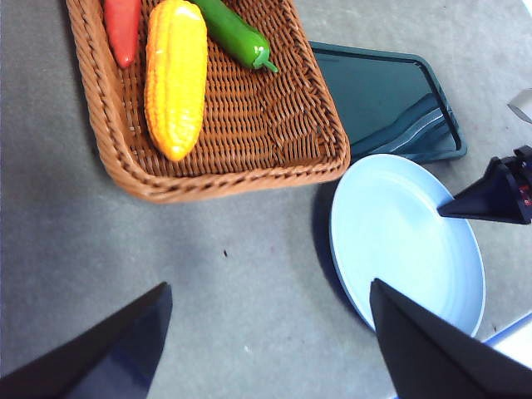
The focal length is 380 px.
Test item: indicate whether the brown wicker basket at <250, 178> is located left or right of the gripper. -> left
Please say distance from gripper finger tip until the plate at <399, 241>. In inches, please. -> 12 inches
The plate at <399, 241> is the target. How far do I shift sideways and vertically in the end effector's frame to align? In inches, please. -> right by 5 inches, down by 4 inches
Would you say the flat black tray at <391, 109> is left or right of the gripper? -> right
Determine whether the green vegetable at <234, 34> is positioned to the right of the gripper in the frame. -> no
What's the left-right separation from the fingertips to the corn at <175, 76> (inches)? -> left by 3 inches
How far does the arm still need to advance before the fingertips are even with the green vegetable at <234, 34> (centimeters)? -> 27 centimeters
